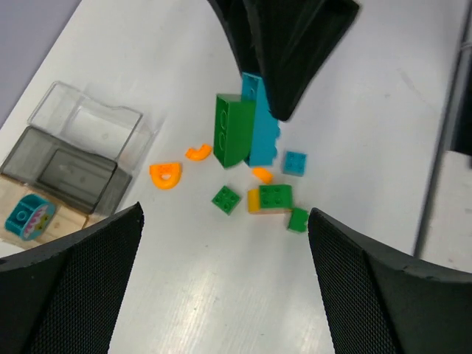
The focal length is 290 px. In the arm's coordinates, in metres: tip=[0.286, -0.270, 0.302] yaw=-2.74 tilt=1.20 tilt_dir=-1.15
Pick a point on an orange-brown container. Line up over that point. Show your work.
Orange-brown container: pixel (13, 191)
Where the gripper would land: (243, 251)
Gap right in the image ≈ -0.347 m
Gap up in the image ≈ 0.082 m
Image right, in the arm's axes = (cos(yaw), sin(yaw)) = (cos(-2.74), sin(-2.74)) = (-0.920, -0.391)
Image up, in the arm's axes = (-sin(yaw), cos(yaw)) = (0.391, -0.920)
Move = gap right × image right + gap up × image up = -0.347 × (-0.920, -0.391) + 0.082 × (0.391, -0.920) = (0.351, 0.060) m
New position = tip + move = (0.286, -0.270) + (0.351, 0.060) = (0.637, -0.210) m
Length of the move = √(0.351² + 0.060²) = 0.356 m
Already lined up (within 0.02 m)? 0.356 ≥ 0.02, so no
